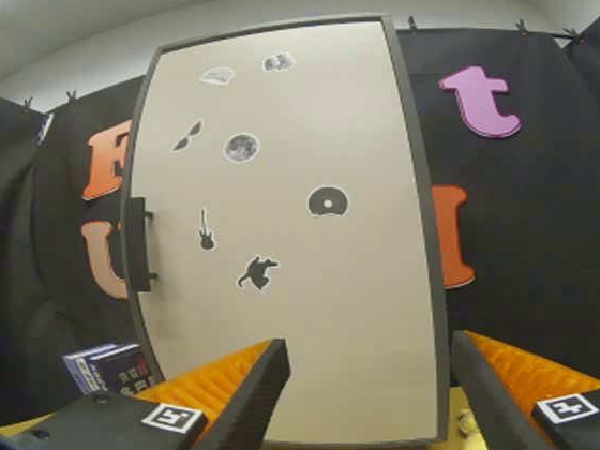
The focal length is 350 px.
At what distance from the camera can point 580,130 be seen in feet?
2.279

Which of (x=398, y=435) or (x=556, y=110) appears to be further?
(x=556, y=110)

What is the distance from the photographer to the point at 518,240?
28.01 inches

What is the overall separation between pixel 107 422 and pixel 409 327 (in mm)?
353

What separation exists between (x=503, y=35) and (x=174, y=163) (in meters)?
1.004

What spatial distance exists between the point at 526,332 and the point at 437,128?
2.051ft

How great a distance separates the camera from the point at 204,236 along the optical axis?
0.415 m

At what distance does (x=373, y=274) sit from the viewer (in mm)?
377

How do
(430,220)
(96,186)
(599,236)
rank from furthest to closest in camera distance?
(96,186)
(599,236)
(430,220)

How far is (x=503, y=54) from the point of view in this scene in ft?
2.543

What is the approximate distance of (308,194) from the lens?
40.0 centimetres

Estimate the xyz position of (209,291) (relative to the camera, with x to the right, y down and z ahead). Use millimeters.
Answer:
(-111, 91, 407)

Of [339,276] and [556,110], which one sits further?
[556,110]

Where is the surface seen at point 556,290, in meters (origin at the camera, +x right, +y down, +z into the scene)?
(0.608, 0.189, 0.669)

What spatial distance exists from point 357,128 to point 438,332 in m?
0.292

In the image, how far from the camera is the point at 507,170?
0.736 metres

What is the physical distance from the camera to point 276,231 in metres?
0.400
